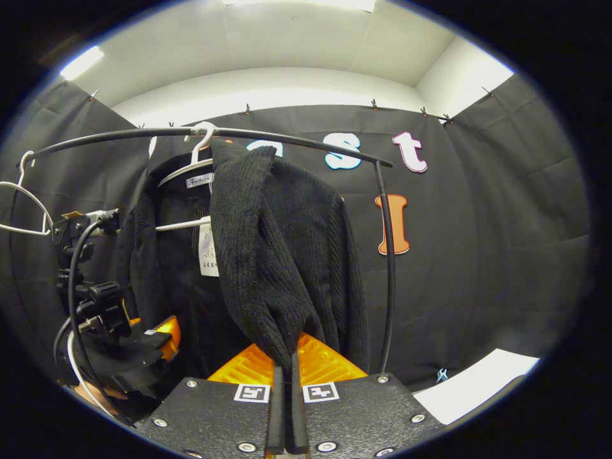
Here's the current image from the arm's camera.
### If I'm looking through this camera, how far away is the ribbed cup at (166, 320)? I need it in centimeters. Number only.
Not in this picture.

### Can you see a rail?
Yes.

